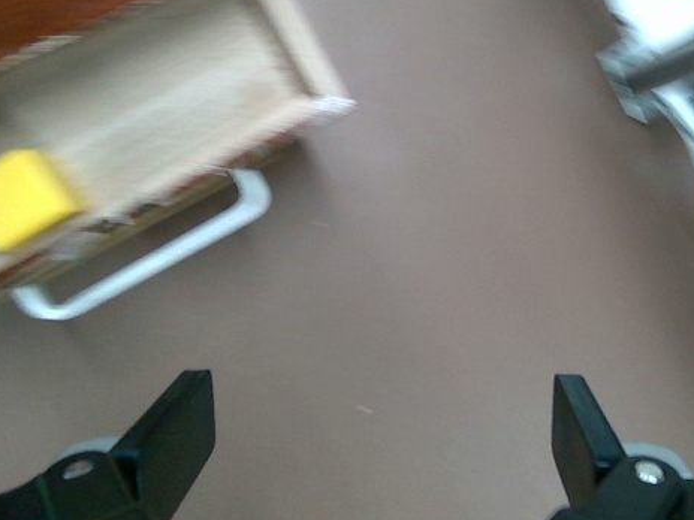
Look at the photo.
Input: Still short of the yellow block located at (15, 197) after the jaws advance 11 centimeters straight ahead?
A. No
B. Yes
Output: B. Yes
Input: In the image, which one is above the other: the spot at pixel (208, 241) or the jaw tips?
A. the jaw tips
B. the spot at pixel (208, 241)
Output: B. the spot at pixel (208, 241)
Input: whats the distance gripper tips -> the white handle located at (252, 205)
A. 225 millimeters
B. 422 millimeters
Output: B. 422 millimeters
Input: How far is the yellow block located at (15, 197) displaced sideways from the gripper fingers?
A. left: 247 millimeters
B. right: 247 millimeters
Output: A. left: 247 millimeters
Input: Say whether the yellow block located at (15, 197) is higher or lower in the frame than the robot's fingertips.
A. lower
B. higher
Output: B. higher
